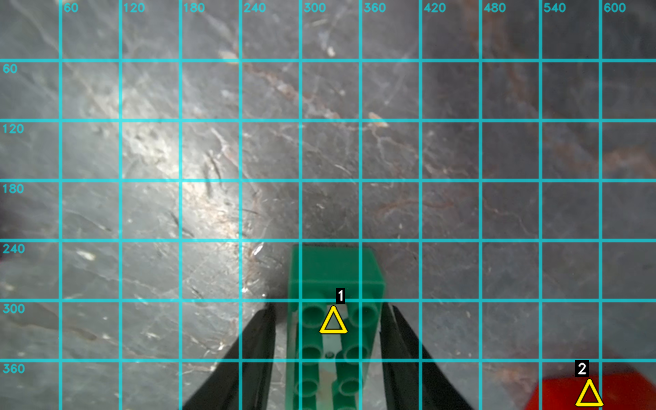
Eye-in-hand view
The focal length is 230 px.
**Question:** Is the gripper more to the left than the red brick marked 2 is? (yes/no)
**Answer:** yes

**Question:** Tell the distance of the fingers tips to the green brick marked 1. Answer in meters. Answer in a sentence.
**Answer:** From the end effector fingertips to the green brick marked 1 it is 0.02 m.

